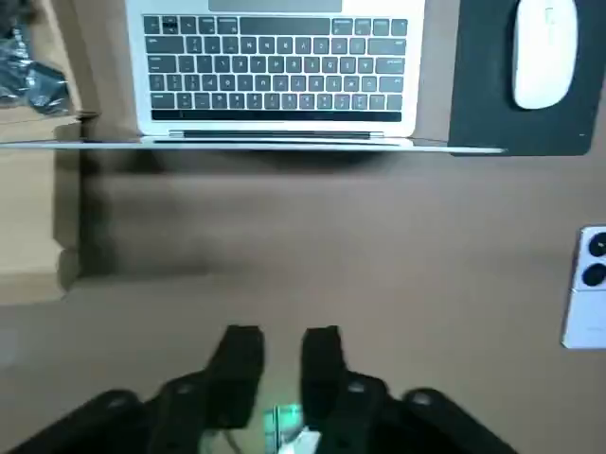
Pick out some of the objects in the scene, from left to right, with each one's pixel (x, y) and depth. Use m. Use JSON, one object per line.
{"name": "clear plastic bag", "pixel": [23, 80], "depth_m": 0.364}
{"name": "cardboard box", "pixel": [39, 189], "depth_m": 0.348}
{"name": "silver laptop", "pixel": [293, 71], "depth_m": 0.389}
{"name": "black mouse pad", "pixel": [485, 113], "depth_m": 0.404}
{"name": "white computer mouse", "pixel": [546, 31], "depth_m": 0.360}

